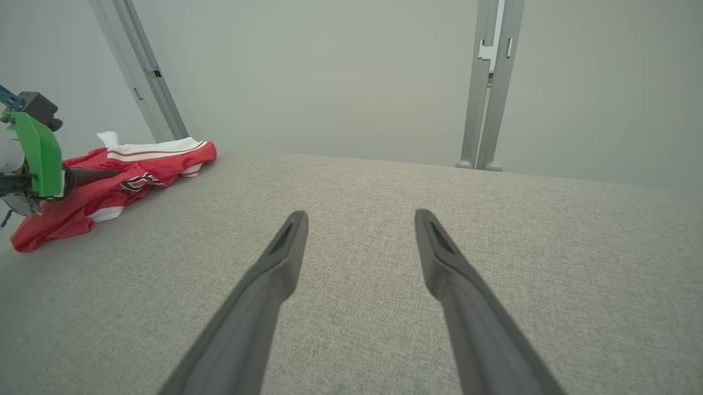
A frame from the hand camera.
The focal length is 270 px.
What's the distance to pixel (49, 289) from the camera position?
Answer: Estimated at 27.1 cm.
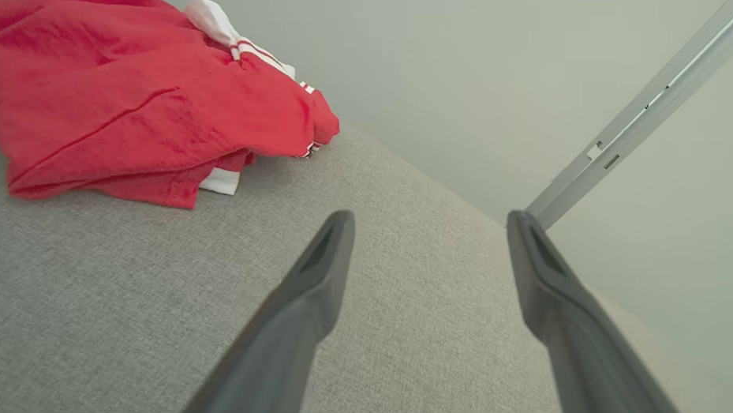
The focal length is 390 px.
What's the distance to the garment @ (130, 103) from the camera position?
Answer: Estimated at 23.5 cm.
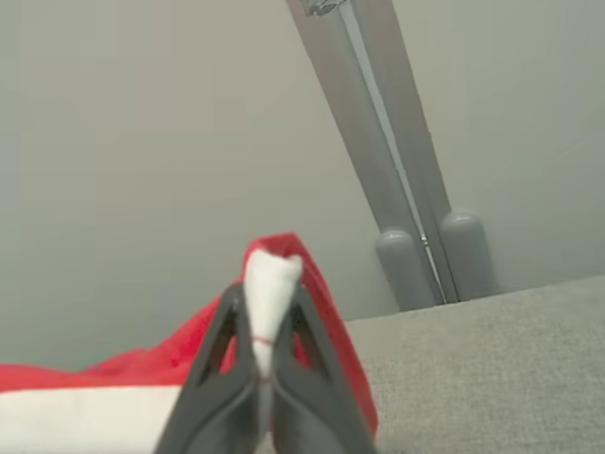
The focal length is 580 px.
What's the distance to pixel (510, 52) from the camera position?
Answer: Estimated at 49.8 cm.
